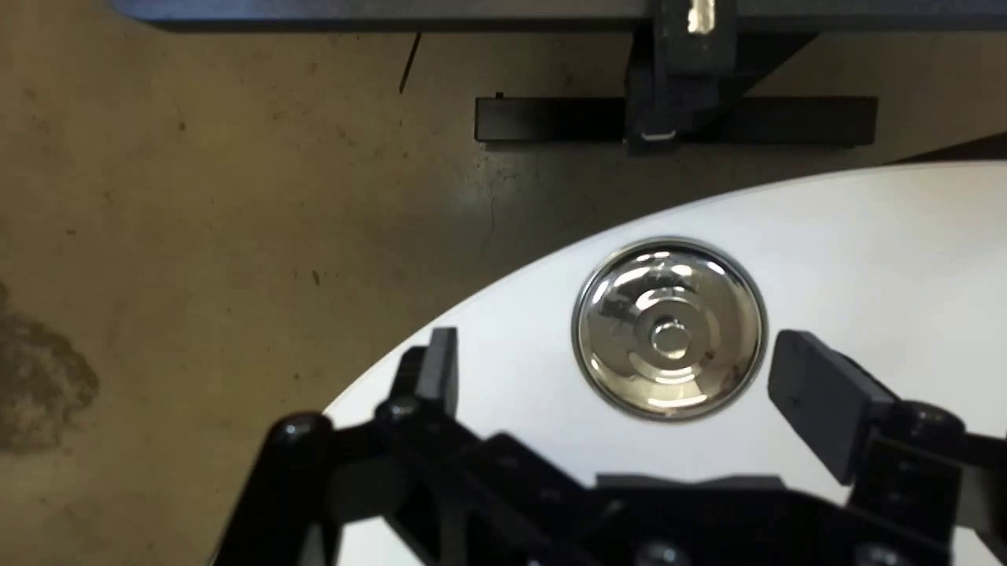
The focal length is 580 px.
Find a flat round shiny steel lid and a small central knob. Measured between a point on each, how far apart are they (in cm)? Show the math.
Flat round shiny steel lid: pixel (630, 354), depth ≈ 28.5 cm
Small central knob: pixel (670, 339), depth ≈ 27.9 cm
Offset in the image plane ≈ 2.0 cm
Depth offset = 28.5 − 27.9 = 0.6 cm
Total distance = √(offset in the image plane² + depth offset²) = √(2.0² + 0.6²) = 2.1 cm
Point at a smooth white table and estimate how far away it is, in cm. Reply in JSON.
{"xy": [882, 259], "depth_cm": 26.8}
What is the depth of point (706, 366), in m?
0.278
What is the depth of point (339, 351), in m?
1.128
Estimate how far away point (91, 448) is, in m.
1.238
